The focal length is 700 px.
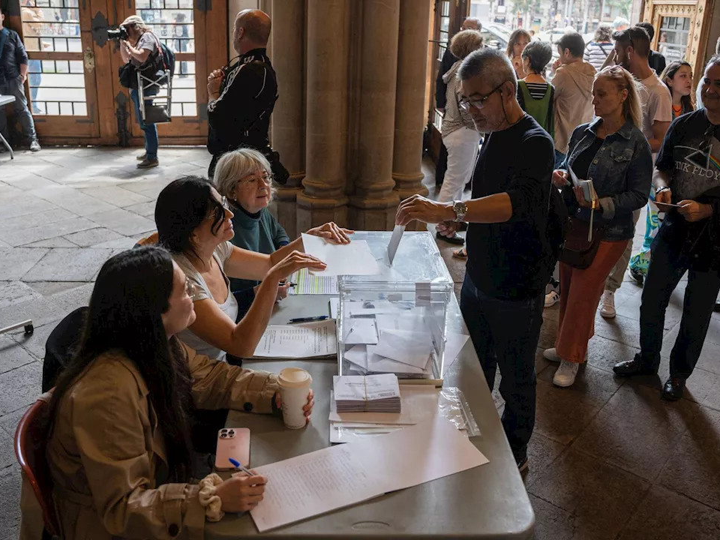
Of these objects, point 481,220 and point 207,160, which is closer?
point 481,220

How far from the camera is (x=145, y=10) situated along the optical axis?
28.7 ft

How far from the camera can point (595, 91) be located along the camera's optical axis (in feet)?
10.6

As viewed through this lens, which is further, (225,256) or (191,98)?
(191,98)

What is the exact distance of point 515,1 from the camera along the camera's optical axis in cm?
1141

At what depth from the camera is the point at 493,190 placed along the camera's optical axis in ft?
8.00

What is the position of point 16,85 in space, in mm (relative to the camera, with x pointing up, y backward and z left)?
(2170, -8423, 4048)

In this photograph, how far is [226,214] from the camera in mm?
2319

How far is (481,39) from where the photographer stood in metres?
5.51

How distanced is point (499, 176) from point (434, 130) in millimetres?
6179

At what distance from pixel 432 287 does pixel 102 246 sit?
4.24 meters

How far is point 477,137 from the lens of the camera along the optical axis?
18.1 feet

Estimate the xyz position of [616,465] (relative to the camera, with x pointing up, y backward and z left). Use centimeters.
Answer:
(-85, -302, -111)

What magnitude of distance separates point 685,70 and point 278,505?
14.3 feet

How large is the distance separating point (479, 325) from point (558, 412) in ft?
3.26

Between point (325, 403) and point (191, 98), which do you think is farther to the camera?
point (191, 98)

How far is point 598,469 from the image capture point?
299cm

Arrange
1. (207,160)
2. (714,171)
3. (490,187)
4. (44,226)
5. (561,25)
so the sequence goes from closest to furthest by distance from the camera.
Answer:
(490,187) < (714,171) < (44,226) < (207,160) < (561,25)

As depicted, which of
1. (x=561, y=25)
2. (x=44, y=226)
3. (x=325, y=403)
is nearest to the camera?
(x=325, y=403)

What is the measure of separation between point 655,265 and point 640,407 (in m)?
0.72

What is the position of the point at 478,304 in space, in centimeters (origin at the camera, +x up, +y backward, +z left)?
(-13, -266, -45)

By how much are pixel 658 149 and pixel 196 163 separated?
561 centimetres

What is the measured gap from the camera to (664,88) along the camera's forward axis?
432cm
